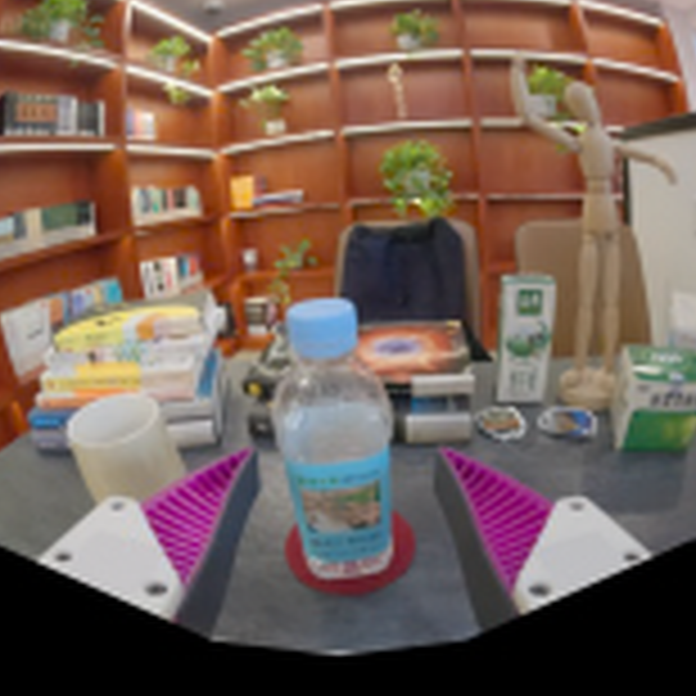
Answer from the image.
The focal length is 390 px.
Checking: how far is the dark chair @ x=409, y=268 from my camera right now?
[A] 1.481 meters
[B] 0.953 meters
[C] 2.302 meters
[B] 0.953 meters
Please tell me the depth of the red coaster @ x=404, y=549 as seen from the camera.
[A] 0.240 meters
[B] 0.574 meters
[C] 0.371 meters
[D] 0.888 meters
[A] 0.240 meters
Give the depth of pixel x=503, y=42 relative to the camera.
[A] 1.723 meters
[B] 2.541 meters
[A] 1.723 meters
